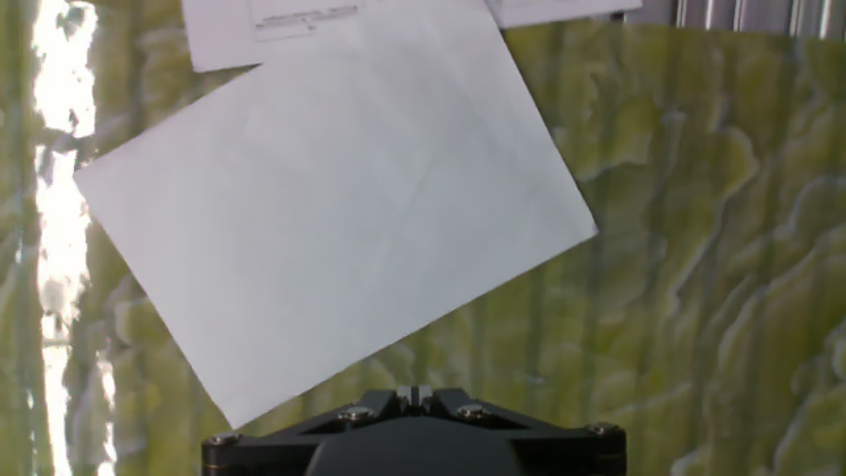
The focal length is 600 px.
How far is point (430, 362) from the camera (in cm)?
42.5
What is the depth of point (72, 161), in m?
0.40
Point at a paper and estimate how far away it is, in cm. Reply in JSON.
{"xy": [350, 192], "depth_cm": 40.9}
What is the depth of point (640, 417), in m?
0.43
